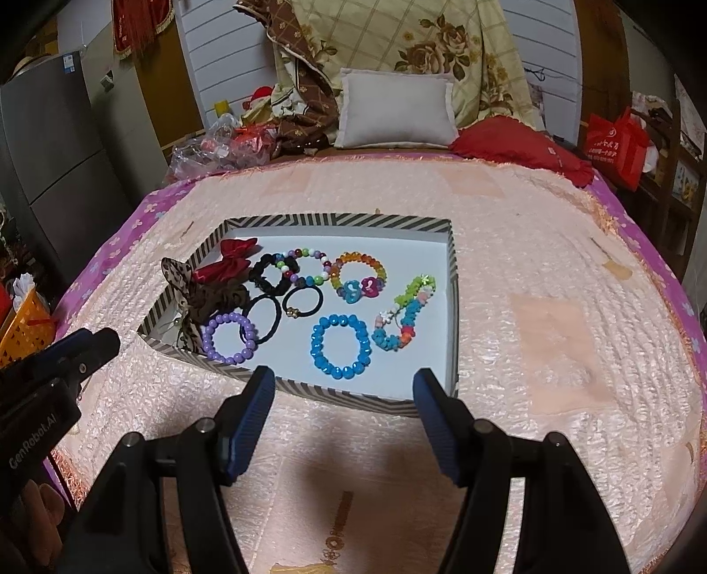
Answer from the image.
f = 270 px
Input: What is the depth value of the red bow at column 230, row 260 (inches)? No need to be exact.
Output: 13 in
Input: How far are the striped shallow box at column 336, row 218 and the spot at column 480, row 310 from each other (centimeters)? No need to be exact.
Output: 21 cm
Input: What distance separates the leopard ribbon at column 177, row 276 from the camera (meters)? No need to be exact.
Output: 0.29 m
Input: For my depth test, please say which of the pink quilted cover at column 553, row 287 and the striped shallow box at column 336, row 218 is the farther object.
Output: the striped shallow box
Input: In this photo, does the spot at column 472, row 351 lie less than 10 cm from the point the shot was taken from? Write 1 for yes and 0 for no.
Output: 0
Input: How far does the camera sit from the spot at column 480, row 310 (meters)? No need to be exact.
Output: 0.24 m
